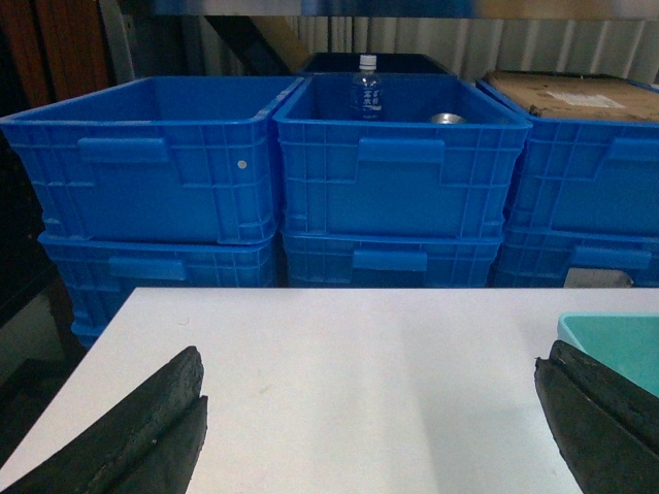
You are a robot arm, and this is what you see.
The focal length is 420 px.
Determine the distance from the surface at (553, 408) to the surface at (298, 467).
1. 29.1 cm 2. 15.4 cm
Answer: 1
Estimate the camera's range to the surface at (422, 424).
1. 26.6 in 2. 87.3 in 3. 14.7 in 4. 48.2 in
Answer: 3
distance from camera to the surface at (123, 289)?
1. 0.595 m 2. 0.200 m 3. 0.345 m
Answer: 1
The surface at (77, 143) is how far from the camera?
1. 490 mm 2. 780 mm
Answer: 1
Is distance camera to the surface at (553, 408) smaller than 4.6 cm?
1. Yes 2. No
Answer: 2
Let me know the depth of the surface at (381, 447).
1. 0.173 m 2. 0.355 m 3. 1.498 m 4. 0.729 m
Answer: 2
